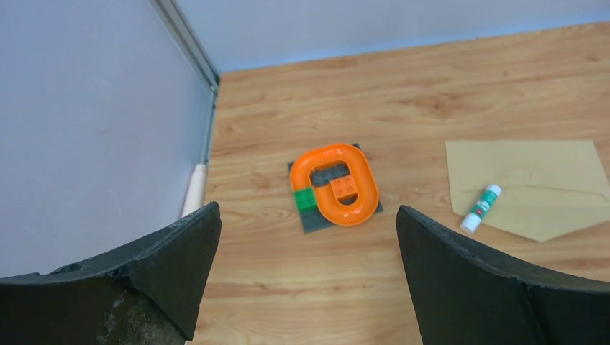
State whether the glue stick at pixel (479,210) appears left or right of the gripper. Right
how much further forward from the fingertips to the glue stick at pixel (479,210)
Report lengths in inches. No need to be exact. 6 in
